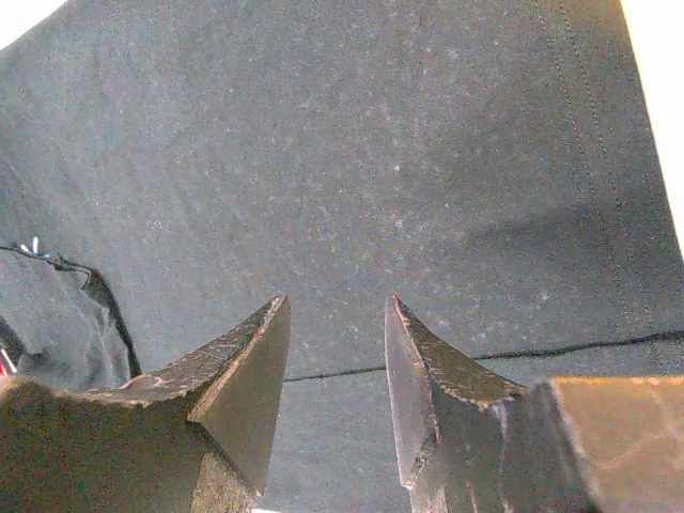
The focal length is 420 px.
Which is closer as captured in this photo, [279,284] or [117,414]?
[117,414]

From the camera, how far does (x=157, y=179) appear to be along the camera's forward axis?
10.65 inches

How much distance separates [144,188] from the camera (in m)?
0.280

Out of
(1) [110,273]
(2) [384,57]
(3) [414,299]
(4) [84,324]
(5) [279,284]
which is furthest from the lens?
(4) [84,324]

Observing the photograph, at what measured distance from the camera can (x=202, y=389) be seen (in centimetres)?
7.1

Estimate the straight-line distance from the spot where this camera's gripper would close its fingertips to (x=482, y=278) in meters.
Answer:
0.070

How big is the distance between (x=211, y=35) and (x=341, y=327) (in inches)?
6.56

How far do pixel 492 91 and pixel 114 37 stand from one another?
0.746ft

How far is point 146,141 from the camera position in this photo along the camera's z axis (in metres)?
0.265

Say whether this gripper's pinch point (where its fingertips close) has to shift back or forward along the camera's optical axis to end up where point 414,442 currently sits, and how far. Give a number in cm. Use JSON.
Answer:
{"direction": "back", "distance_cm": 7.0}

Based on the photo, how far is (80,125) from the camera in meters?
0.296

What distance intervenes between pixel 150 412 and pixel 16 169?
42.6 cm

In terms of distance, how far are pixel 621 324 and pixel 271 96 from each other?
182mm

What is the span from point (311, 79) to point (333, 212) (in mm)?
62

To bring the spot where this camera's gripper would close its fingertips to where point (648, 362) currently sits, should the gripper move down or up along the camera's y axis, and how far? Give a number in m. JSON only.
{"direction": "down", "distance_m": 0.023}

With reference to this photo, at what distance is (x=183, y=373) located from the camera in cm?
8.1

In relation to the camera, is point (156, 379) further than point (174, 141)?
No

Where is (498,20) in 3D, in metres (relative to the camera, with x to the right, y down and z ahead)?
(0.052, -0.083, 0.147)

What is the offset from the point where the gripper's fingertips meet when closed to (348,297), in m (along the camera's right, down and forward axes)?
(0.004, 0.004, 0.072)

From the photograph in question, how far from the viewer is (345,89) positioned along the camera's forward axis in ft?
0.606

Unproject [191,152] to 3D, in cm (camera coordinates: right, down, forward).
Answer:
(-9.4, -6.0, 24.6)

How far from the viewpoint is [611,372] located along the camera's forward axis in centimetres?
16.6

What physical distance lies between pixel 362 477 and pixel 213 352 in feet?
0.690

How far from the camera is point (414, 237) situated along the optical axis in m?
0.191

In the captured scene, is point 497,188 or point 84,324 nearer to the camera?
point 497,188

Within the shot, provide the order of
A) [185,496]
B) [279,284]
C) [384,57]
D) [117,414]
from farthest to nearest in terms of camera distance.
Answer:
[279,284], [384,57], [185,496], [117,414]

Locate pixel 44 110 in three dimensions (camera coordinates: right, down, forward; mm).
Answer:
(-232, -109, 315)
